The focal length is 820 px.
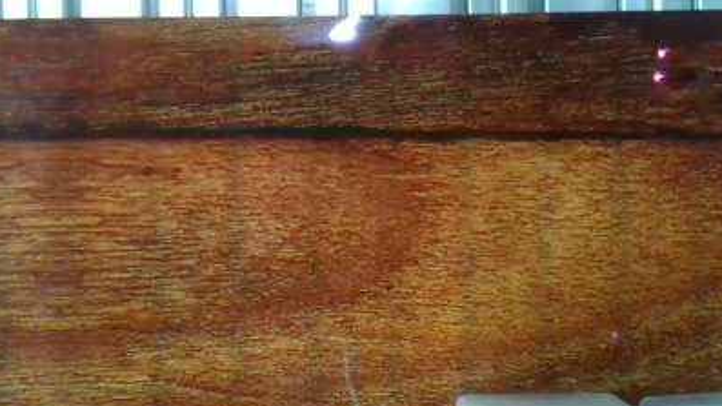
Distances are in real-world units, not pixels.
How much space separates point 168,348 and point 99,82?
5.56 inches

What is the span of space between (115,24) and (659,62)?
283 mm

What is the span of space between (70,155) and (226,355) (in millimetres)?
131

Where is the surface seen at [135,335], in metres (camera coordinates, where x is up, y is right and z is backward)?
(-0.069, -0.116, -0.428)

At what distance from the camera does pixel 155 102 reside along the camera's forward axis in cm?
43.2

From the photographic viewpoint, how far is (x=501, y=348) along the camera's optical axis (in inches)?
16.67

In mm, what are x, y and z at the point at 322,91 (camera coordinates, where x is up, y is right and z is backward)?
(58, -20, -430)

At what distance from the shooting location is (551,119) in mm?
427

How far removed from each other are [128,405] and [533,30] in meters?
0.29

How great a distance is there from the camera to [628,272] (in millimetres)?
423

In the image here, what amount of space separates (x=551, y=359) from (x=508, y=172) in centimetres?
10.0

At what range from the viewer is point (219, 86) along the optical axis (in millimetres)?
431

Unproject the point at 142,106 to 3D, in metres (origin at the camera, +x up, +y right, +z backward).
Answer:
(0.050, -0.112, -0.432)

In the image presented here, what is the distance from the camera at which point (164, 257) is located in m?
0.43

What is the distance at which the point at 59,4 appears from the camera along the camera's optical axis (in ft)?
1.43

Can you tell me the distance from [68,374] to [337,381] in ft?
0.45

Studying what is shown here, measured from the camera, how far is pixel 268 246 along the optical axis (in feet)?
1.40

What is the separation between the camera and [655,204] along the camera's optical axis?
1.393 ft
